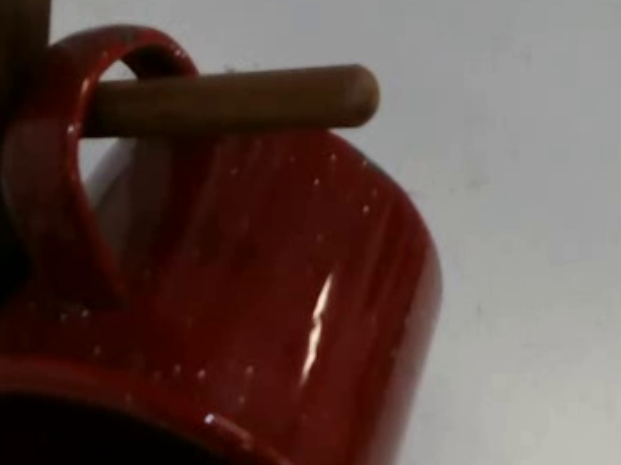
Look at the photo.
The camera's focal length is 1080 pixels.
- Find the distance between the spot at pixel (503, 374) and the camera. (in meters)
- 0.348 m, roughly.
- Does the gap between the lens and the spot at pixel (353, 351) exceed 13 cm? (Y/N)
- Y.
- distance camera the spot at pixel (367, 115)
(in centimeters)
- It's 16.0 cm away.
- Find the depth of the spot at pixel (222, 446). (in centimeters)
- 17.1 cm, roughly.
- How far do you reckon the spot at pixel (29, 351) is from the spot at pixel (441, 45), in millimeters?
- Around 304 mm, point to point.
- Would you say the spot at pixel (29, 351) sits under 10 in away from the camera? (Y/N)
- Y.
